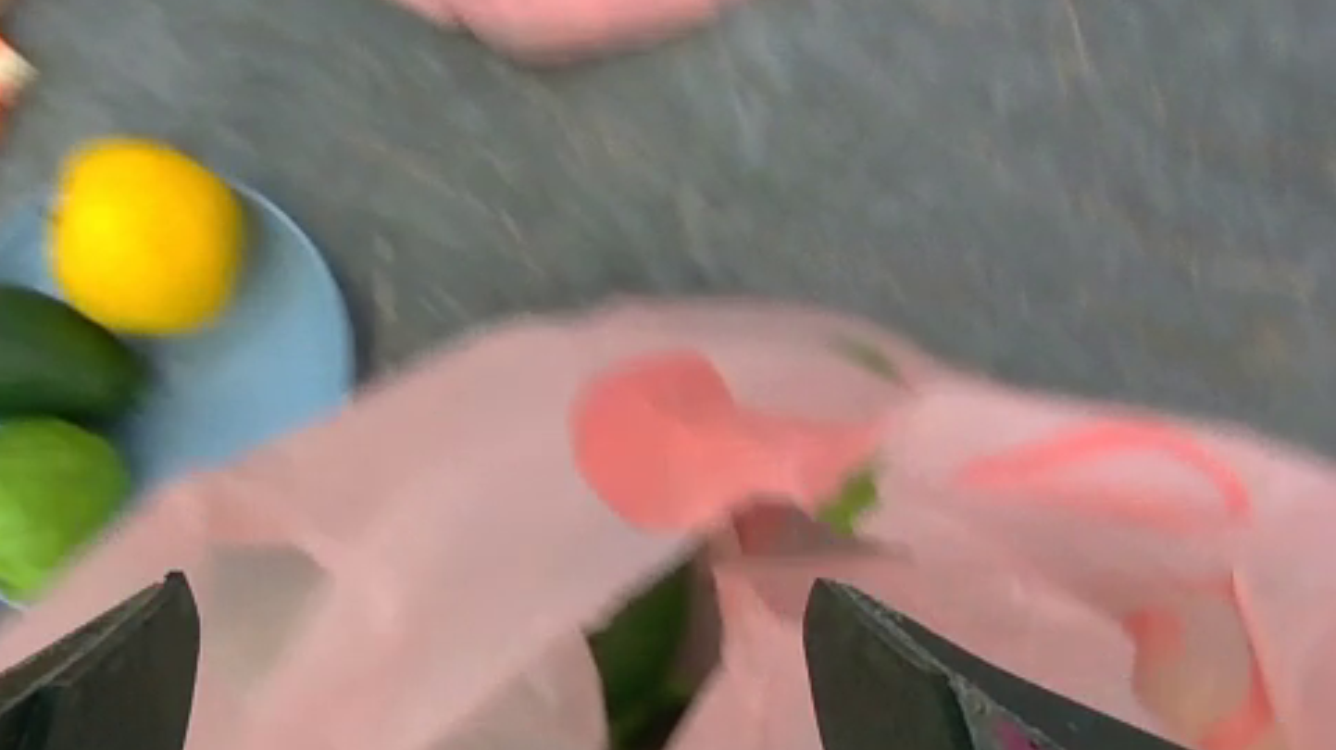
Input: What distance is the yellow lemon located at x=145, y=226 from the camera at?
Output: The camera is 41.7cm from the yellow lemon located at x=145, y=226.
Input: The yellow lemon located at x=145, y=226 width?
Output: I'd say 7.1cm.
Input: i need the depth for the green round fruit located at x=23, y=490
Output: I'd say 40.2cm.
